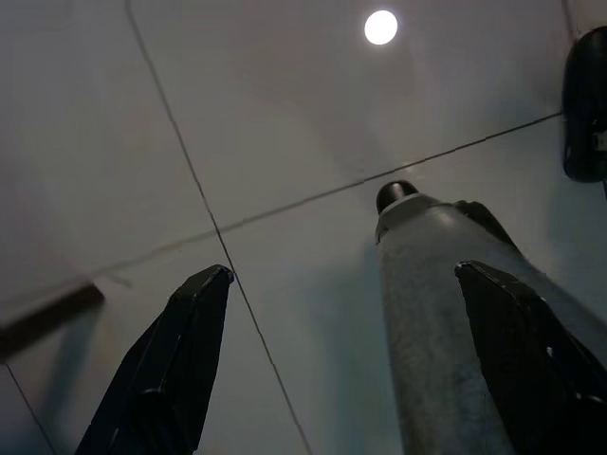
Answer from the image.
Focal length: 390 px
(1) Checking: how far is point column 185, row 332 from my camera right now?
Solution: approx. 8 cm
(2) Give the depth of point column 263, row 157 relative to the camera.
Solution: approx. 56 cm
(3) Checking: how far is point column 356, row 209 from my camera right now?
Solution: approx. 56 cm
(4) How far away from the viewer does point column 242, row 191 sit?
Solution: approx. 57 cm
